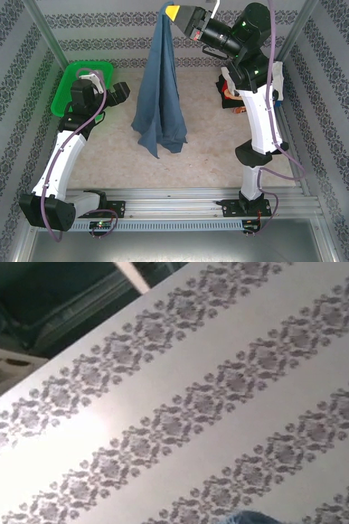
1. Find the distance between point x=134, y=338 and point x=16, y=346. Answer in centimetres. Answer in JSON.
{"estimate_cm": 209}
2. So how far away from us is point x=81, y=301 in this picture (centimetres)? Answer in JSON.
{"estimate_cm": 262}
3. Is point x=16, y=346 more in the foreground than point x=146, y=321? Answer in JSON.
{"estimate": false}
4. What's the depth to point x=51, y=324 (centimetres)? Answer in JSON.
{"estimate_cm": 264}
